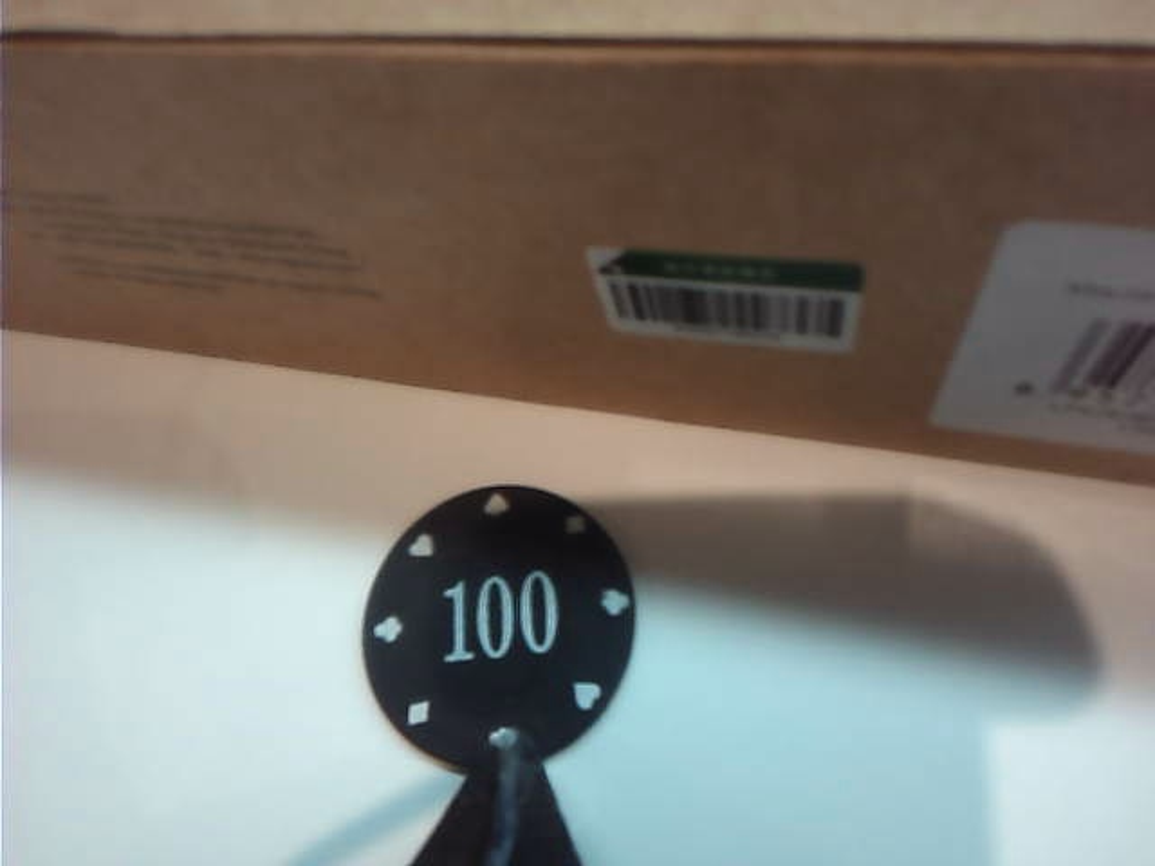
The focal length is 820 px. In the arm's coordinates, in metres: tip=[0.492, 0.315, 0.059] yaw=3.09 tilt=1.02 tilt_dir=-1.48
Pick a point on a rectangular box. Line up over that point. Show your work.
Rectangular box: pixel (542, 217)
Spot straight below the gripper: (540, 758)
Gap right in the image ~ 0.011 m
Gap up in the image ~ 0.049 m
Image right, in the arm's axes = (cos(yaw), sin(yaw)) = (cos(3.09), sin(3.09)) = (-0.999, 0.052)
Image up, in the arm's axes = (-sin(yaw), cos(yaw)) = (-0.052, -0.999)
Move = gap right * image right + gap up * image up = 0.011 * (-0.999, 0.052) + 0.049 * (-0.052, -0.999) = (-0.014, -0.048) m
New position = tip + move = (0.492, 0.315) + (-0.014, -0.048) = (0.478, 0.267) m
Length of the move = sqrt((-0.014)**2 + (-0.048)**2) = 0.050 m
Already lined up (within 0.02 m)? 0.050 >= 0.02, so no
